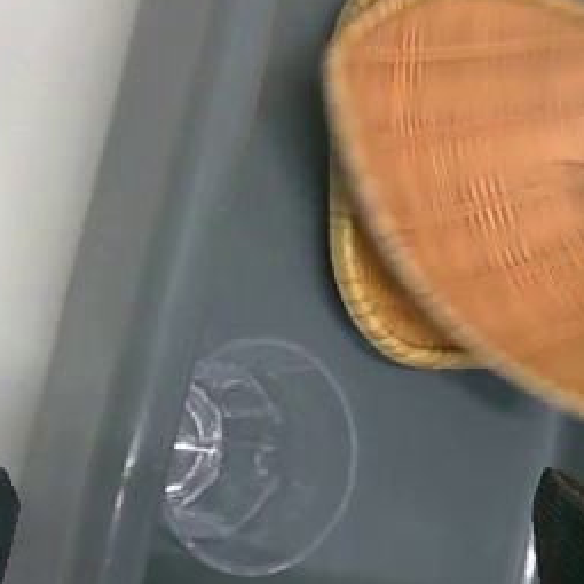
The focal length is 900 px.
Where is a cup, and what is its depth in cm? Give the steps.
Position in the image: (255, 456)
Edges: (235, 573), (293, 344)
Span in the image = √((293 − 235)² + (573 − 344)²) = 236 px
Physical span ≈ 11.0 cm
Depth = focal length × physical span / span in the image = 900 × 11.0 / 236 = 41.9 cm
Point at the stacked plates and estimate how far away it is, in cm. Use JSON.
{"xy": [500, 170], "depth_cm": 48.0}
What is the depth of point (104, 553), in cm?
22.3
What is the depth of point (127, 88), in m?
0.362
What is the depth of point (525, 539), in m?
0.531
